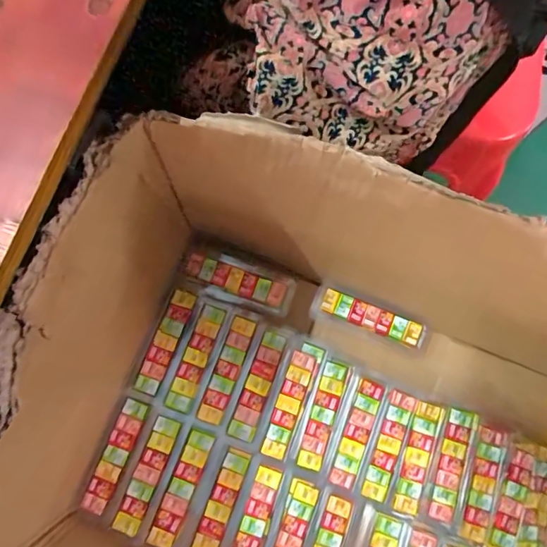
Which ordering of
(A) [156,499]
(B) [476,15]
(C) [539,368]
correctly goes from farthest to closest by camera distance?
(C) [539,368], (A) [156,499], (B) [476,15]

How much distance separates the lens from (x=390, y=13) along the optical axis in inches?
11.89

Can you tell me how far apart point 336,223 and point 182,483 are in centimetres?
32.1

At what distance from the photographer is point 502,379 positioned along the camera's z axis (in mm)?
567

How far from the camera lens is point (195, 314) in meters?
0.529

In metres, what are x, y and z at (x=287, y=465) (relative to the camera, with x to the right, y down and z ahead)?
(0.016, 0.219, 0.523)

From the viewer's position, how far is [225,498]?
49.9cm

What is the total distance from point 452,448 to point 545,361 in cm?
15.2

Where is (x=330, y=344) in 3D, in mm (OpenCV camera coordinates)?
(71, 89, 577)

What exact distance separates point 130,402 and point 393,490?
306 millimetres

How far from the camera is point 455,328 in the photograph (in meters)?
0.563

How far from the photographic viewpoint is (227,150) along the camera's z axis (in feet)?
1.050

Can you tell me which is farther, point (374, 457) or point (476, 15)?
point (374, 457)

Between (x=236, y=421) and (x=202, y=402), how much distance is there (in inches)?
1.70

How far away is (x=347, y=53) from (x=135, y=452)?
43.9cm

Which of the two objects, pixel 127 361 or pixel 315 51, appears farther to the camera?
pixel 127 361

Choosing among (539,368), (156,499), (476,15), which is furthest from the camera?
(539,368)

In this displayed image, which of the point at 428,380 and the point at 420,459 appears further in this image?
the point at 428,380

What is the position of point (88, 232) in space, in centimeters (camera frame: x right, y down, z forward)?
(-12.0, -2.6, 29.9)

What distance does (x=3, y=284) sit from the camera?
0.219 m

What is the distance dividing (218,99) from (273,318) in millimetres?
262

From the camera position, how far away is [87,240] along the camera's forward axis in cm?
30.1

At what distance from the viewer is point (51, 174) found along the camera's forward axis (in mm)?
229
